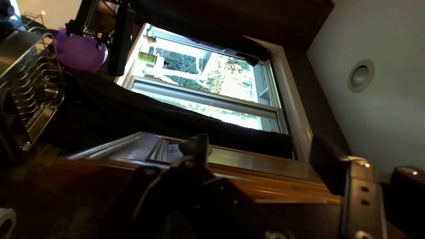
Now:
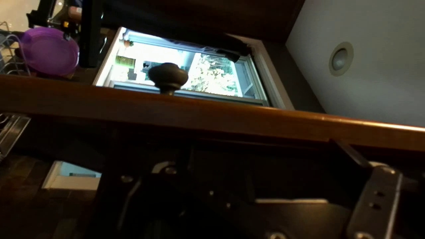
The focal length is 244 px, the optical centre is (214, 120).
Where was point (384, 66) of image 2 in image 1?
[404, 90]
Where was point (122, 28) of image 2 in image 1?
[146, 24]
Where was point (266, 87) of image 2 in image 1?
[281, 94]
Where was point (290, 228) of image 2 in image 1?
on the gripper
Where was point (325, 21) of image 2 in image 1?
[350, 35]
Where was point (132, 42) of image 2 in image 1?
[155, 38]
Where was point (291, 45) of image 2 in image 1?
[312, 55]
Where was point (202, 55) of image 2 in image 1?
[222, 55]
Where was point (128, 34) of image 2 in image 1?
[152, 29]
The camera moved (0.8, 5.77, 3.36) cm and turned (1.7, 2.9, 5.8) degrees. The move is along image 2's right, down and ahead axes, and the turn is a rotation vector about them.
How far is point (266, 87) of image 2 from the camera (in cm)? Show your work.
Same point in image 1: (281, 94)
Lens distortion: small
Corrected for the turn = (281, 94) rotated by (-1.7, -2.9, -5.8) degrees = (265, 96)
Disparity in y = 96 - 87 = 9 px, too small to triangulate
Depth ≈ 162.0 cm
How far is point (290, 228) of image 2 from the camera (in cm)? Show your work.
Same point in image 1: it moves with the camera, so can't triangulate
Depth ≈ 8.3 cm
